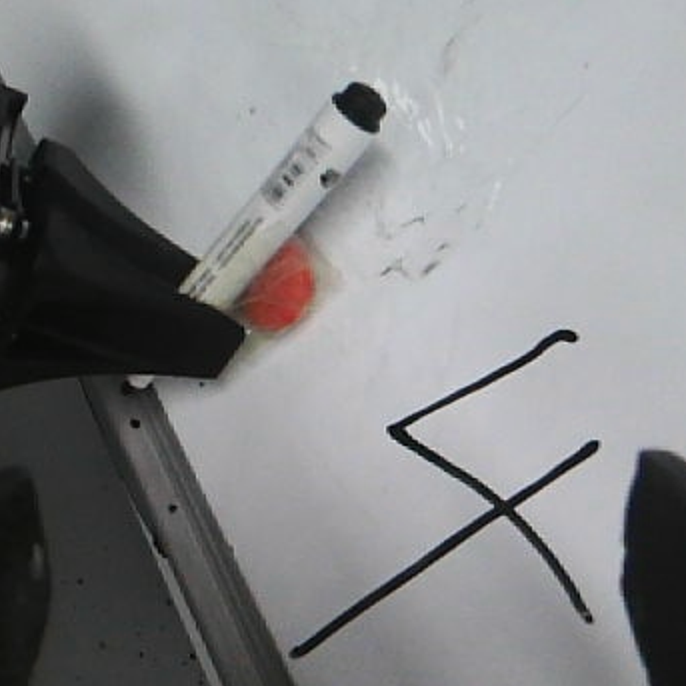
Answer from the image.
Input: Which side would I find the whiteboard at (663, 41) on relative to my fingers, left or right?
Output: right
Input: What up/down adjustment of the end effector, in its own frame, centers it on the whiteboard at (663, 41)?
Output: Move 0.036 m up.
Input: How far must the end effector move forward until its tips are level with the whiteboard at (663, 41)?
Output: 0.159 m ahead.
